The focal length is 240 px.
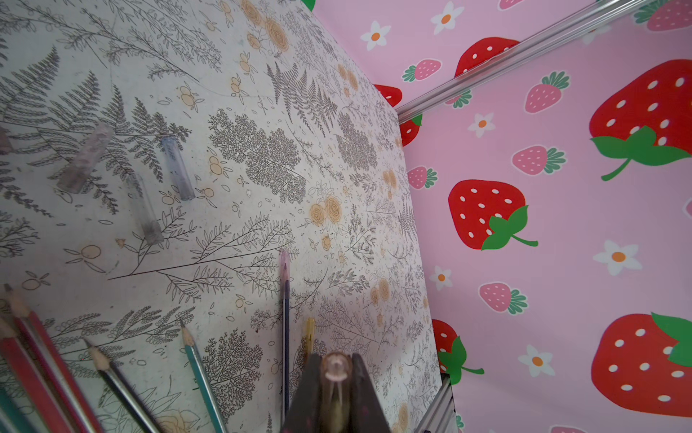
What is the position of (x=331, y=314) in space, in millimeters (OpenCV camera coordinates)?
(-8, 106, 307)

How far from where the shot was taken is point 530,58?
0.574 meters

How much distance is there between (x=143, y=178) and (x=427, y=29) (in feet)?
1.939

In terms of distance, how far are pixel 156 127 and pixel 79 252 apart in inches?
3.88

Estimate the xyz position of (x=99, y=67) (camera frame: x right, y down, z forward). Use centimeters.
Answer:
(-16.4, -10.2, 16.6)

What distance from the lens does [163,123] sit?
0.628 feet

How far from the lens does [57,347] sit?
127mm

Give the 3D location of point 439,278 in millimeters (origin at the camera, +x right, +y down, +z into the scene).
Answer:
(278, 136, 656)

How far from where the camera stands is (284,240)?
0.267m

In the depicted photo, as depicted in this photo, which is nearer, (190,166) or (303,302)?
(190,166)

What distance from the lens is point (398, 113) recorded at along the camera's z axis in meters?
0.742

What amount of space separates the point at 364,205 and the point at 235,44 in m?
0.278

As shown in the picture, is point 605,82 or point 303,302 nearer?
point 303,302

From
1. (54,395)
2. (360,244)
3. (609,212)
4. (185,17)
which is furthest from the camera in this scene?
(609,212)

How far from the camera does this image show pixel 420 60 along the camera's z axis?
584mm

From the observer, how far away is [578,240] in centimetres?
50.0

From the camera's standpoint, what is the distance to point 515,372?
54.8 centimetres

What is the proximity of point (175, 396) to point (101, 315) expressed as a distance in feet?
0.225

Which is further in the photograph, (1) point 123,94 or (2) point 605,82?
(2) point 605,82

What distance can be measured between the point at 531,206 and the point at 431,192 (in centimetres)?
22.5

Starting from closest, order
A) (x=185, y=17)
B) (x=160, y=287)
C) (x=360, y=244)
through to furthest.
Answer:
1. (x=160, y=287)
2. (x=185, y=17)
3. (x=360, y=244)

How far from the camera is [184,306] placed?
178mm
